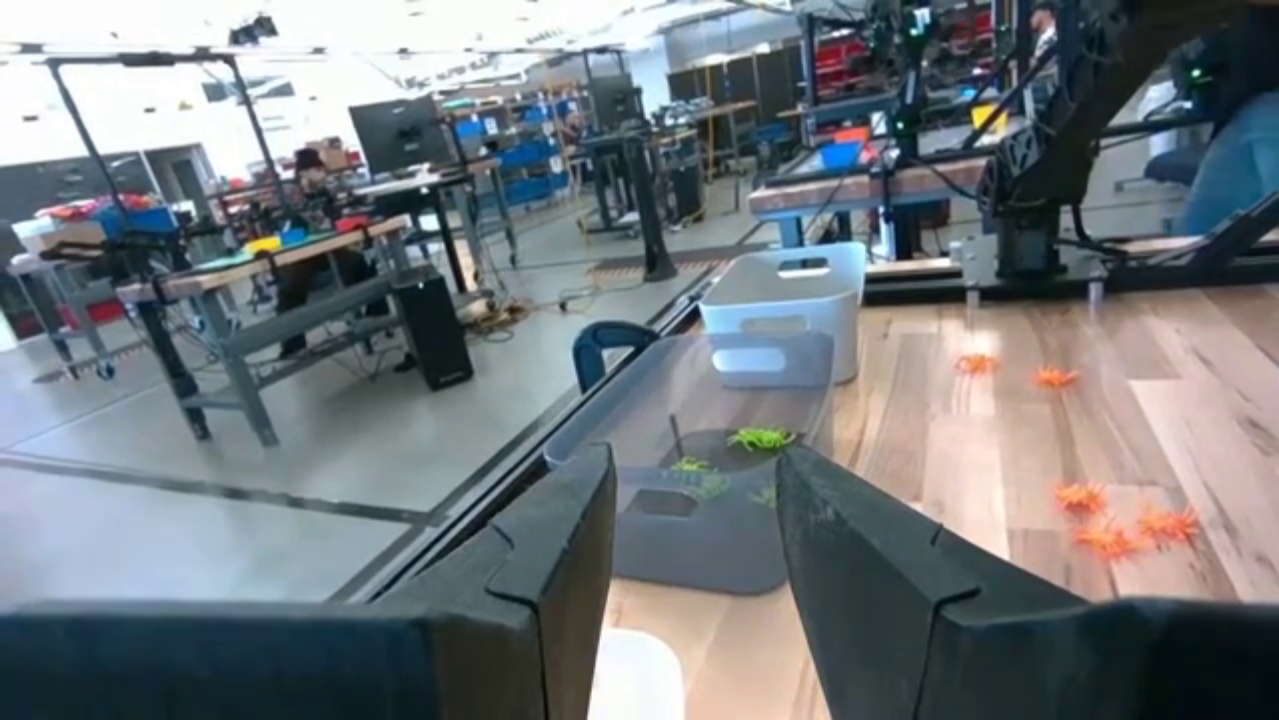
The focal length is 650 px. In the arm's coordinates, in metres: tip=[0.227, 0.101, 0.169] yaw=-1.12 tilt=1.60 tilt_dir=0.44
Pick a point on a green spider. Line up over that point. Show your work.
Green spider: pixel (756, 439)
Spot straight below the gripper: below the image
Error right in the image ≈ 0.041 m
Error up in the image ≈ 0.346 m
Image right, in the arm's axes = (cos(yaw), sin(yaw)) = (cos(-1.12), sin(-1.12)) = (0.436, -0.900)
Image up, in the arm's axes = (-sin(yaw), cos(yaw)) = (0.900, 0.436)
Move = error right · image right + error up · image up = 0.041 · (0.436, -0.900) + 0.346 · (0.900, 0.436) = (0.329, 0.114) m
New position = tip + move = (0.227, 0.101) + (0.329, 0.114) = (0.556, 0.215) m
Length of the move = √(0.329² + 0.114²) = 0.348 m
Lined up already (within 0.02 m)? 0.348 ≥ 0.02, so no
